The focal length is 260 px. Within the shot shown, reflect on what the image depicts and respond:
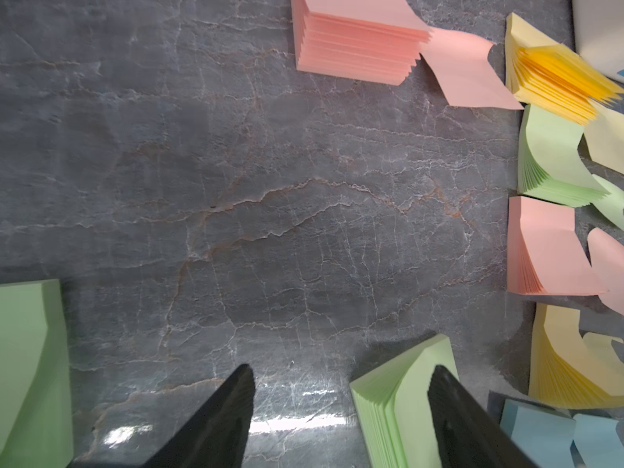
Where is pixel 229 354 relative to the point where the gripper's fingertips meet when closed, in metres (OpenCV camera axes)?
(-0.053, 0.011, 0.050)

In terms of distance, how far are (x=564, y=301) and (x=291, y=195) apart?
0.27 m

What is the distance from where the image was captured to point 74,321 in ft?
0.42

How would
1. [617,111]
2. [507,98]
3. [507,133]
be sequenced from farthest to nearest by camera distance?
[617,111], [507,133], [507,98]

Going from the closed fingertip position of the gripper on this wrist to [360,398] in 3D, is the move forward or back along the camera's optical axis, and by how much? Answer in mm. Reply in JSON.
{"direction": "forward", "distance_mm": 58}

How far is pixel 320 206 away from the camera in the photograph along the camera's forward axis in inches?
6.38

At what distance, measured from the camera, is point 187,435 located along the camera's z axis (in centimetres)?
6.8

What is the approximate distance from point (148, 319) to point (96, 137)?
85 millimetres

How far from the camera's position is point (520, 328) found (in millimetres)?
205

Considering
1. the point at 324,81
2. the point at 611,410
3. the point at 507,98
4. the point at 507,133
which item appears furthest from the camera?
the point at 611,410

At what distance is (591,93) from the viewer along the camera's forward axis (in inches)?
8.28

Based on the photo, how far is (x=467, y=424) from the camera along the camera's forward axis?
6.1cm

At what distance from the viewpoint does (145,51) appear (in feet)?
0.46

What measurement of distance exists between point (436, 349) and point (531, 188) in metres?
0.15

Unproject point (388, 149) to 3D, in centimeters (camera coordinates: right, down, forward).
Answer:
(5.4, -5.5, 17.7)

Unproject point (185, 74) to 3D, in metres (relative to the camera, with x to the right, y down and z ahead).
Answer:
(-0.066, -0.079, 0.145)

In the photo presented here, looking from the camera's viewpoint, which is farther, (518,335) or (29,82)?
(518,335)

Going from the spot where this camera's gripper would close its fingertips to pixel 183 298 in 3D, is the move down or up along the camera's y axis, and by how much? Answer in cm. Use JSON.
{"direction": "up", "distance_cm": 1.9}

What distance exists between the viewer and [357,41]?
149mm

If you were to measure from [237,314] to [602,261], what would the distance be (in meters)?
0.35

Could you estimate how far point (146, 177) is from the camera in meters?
0.14

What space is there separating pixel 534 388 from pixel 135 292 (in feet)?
0.97

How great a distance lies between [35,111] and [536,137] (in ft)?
1.10

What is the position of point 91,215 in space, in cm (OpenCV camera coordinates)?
(-10.2, -0.8, 13.2)

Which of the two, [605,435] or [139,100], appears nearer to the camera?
[139,100]

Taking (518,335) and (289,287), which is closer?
(289,287)

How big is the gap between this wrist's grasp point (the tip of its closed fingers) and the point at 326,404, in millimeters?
78
